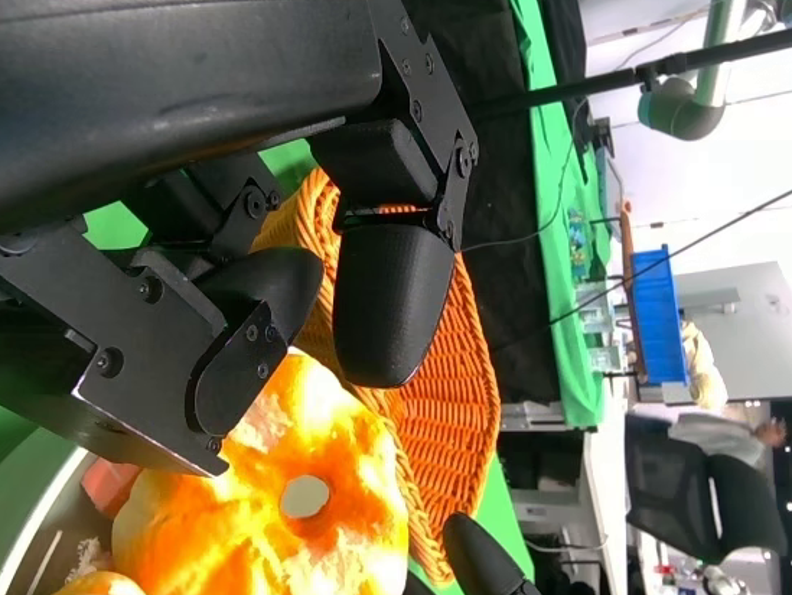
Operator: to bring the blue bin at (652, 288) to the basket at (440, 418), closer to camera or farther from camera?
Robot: Closer
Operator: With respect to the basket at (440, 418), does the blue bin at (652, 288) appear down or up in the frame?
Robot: Up
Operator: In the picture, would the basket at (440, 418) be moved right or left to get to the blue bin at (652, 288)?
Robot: Right
